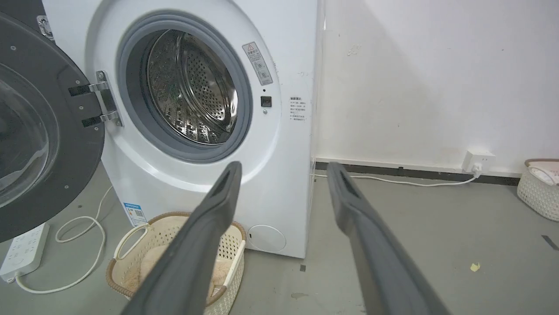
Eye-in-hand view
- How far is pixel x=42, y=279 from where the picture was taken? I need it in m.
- 0.60 m
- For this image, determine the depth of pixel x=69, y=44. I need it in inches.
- 18 in
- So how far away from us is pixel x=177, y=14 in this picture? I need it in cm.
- 40 cm
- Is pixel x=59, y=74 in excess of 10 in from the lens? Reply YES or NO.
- YES
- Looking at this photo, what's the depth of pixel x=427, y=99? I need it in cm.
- 84 cm
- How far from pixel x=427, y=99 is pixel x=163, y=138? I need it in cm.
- 95 cm
